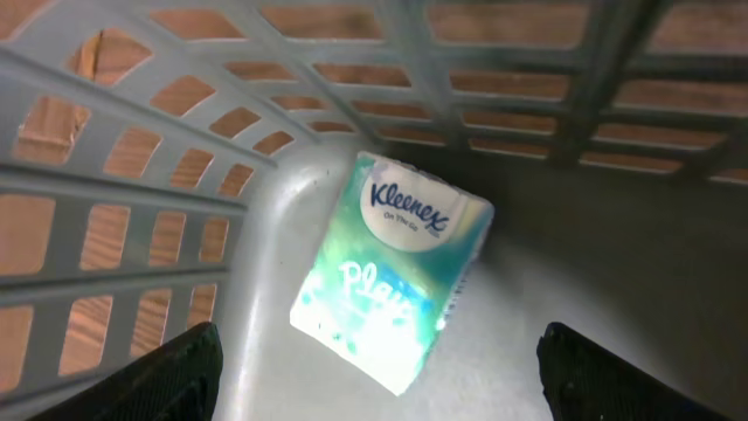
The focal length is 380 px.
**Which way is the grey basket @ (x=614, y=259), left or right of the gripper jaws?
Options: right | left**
right

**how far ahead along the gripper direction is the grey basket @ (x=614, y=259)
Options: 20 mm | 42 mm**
42 mm

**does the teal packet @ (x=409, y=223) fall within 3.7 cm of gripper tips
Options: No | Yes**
No

